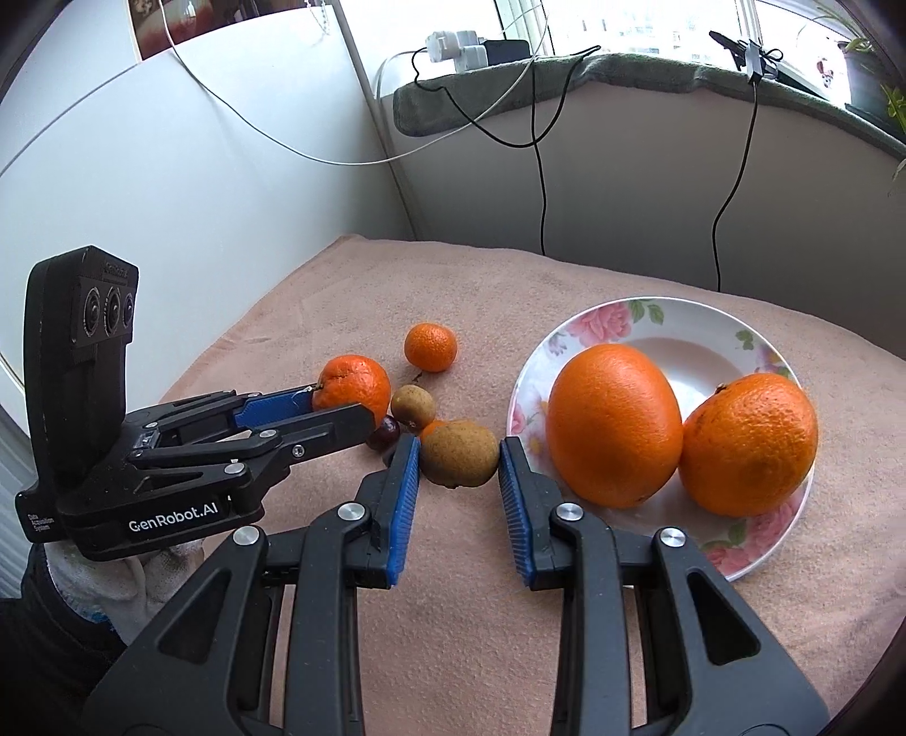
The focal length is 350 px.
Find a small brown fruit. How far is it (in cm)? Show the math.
Location: (460, 453)
Endpoints: (459, 420), (459, 485)
Apparent size = 485 - 420 = 65 px
True size ≈ 2.2 cm
Distance = focal length · true size / apparent size = 350 · 2.2 / 65 = 11.8 cm
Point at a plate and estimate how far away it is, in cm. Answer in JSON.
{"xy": [700, 346], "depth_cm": 18.4}
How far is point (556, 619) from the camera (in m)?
0.12
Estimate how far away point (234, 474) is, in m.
0.09
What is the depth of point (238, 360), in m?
0.34
